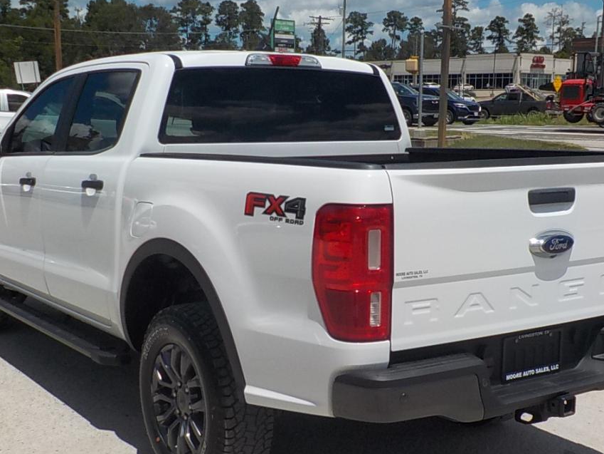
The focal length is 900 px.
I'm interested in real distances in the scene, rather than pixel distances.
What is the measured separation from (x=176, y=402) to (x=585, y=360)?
1.80 meters

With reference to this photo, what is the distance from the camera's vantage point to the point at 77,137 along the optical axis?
5002mm

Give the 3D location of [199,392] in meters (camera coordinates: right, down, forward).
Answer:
(-0.44, 0.71, 3.83)

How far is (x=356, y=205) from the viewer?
3070 mm

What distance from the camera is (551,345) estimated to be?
12.1 ft

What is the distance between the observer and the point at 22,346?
20.6 ft

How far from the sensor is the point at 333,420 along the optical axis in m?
5.01

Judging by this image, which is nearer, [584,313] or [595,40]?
[584,313]

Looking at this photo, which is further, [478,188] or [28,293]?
[28,293]

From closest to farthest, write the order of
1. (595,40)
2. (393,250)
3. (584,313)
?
(393,250)
(584,313)
(595,40)

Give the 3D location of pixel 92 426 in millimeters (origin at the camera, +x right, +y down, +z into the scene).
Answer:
(-1133, 1074, 4774)

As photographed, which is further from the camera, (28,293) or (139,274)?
(28,293)

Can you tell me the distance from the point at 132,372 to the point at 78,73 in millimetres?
1951

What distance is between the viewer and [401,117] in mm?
5359

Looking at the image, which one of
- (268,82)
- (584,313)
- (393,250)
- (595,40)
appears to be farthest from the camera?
(595,40)

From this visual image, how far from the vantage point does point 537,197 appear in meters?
3.51

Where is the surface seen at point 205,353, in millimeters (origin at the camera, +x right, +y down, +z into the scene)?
(-397, 520, 3676)

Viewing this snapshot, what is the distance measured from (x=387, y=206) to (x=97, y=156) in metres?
2.04

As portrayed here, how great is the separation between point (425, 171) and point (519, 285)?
2.15 feet

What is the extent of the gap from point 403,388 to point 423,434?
1.79 meters

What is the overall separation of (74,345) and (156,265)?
85 cm

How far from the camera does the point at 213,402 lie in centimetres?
366

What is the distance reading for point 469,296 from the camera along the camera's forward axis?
3.35 meters
